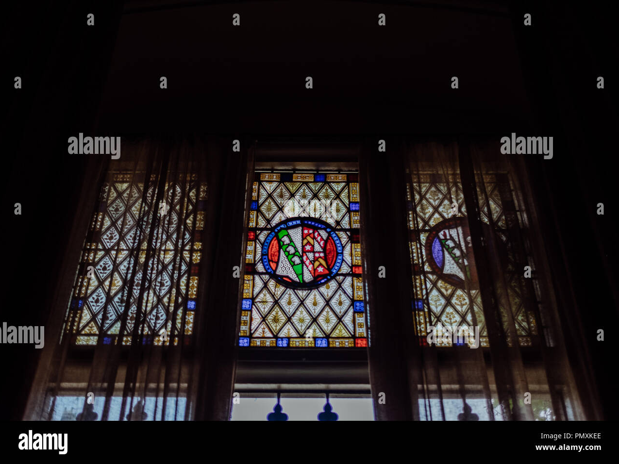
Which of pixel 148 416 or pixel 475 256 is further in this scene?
pixel 475 256

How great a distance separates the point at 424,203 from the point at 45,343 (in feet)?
8.36

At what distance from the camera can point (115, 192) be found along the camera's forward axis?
12.9 ft

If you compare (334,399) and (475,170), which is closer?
(334,399)

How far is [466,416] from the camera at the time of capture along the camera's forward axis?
9.53ft

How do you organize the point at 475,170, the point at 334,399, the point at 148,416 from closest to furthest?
1. the point at 148,416
2. the point at 334,399
3. the point at 475,170

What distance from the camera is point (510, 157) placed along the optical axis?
405 cm

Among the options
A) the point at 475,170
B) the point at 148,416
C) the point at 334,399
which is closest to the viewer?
the point at 148,416

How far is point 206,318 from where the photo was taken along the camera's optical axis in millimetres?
3313

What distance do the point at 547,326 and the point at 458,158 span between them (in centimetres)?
142

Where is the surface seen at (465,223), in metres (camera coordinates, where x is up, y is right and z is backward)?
(0.06, 1.07, -3.74)

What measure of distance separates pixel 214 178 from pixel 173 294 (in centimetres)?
100

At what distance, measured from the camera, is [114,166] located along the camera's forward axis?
407cm

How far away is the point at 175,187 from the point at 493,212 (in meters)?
2.22

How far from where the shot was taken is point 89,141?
8.40ft

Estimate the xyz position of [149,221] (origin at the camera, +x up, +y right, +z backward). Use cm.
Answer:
(7, -107, -368)

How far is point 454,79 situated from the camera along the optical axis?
14.5ft

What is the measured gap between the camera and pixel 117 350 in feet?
10.2

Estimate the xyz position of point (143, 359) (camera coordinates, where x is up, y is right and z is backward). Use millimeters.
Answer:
(-720, -935, -3084)

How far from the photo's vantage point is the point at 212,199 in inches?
153

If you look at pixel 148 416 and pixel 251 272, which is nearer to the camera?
pixel 148 416

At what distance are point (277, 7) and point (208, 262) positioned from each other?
2.02 metres

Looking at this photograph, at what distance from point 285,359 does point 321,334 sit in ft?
0.98
